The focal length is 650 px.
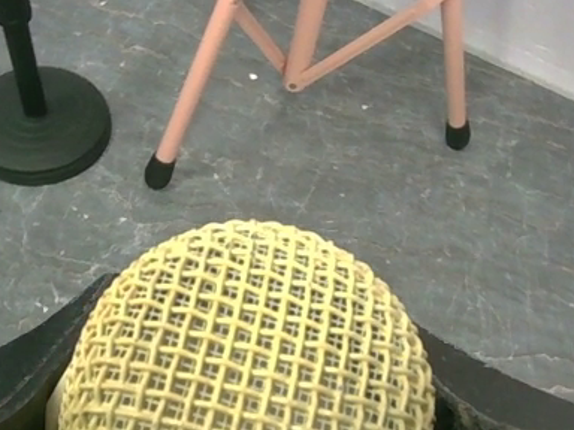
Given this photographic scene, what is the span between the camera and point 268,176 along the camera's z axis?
1.627ft

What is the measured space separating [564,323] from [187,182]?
0.943ft

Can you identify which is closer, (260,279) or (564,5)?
(260,279)

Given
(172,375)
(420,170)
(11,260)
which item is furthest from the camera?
(420,170)

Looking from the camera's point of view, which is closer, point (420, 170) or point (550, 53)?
point (420, 170)

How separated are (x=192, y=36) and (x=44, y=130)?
0.171 metres

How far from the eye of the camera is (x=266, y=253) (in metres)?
0.090

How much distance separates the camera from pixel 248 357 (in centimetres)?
7.7

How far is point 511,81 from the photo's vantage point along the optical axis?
60.1cm

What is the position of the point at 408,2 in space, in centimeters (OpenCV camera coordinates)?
(11.8, -20.8, 64.0)

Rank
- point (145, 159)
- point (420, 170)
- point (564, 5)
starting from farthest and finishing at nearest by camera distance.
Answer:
point (564, 5) > point (420, 170) > point (145, 159)

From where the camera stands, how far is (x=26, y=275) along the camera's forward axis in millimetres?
418

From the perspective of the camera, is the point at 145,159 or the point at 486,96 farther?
the point at 486,96

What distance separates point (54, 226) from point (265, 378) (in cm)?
40.0

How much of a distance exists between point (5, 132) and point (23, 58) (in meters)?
0.066

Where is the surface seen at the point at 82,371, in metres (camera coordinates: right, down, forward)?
(-0.025, 0.019, 0.079)

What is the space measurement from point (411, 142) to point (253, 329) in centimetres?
47.7

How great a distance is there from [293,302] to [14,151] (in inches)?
16.52

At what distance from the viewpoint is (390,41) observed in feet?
1.985

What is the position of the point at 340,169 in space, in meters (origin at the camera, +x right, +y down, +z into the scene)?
(0.041, -0.036, 0.511)

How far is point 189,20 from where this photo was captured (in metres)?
0.579

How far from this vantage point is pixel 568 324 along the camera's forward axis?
46.9cm

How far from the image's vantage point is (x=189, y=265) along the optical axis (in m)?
0.087
